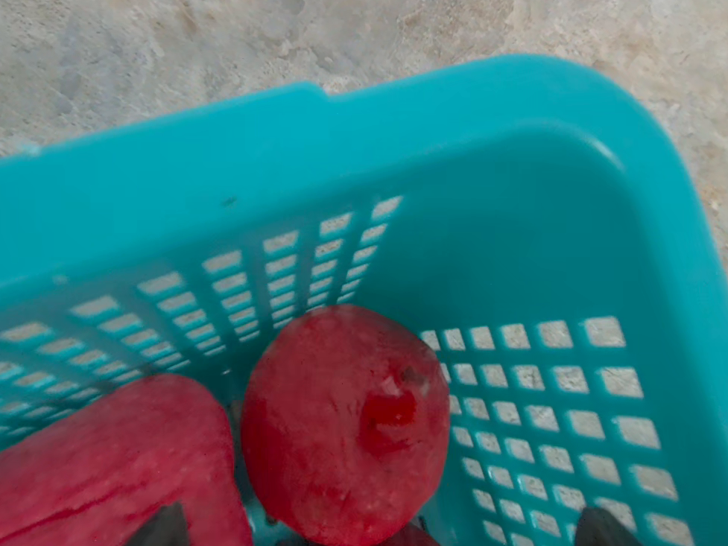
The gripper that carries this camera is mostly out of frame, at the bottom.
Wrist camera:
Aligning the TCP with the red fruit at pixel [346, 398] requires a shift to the left.
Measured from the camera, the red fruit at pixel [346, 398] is 12.6 cm away.
